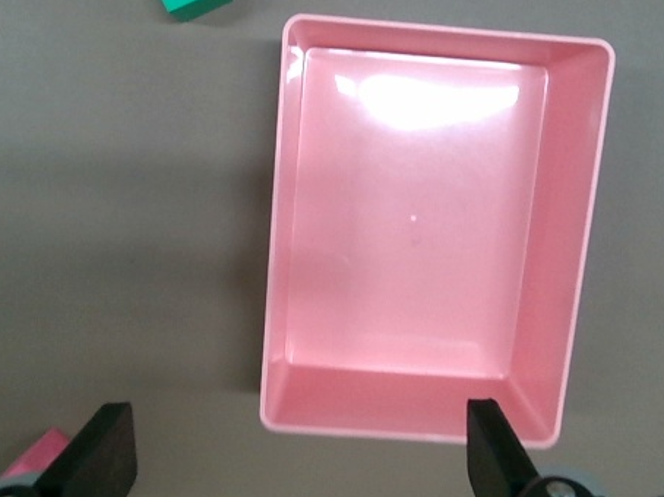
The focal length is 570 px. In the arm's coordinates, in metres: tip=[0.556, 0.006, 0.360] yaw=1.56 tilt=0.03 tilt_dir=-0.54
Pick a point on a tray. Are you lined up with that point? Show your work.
Tray: at (278, 217)
Spot straight below the gripper: (328, 211)
Gap right in the image ~ -0.036 m
Gap up in the image ~ 0.011 m
Image right, in the arm's axes = (cos(yaw), sin(yaw)) = (cos(1.56), sin(1.56)) = (0.011, 1.000)
Image up, in the arm's axes = (-sin(yaw), cos(yaw)) = (-1.000, 0.011)
Move = gap right * image right + gap up * image up = -0.036 * (0.011, 1.000) + 0.011 * (-1.000, 0.011) = (-0.011, -0.036) m
Target = tip + move = (0.556, 0.006) + (-0.011, -0.036) = (0.545, -0.030) m
Length of the move = sqrt((-0.011)**2 + (-0.036)**2) = 0.038 m
Lined up (within 0.02 m)? 0.038 >= 0.02, so no
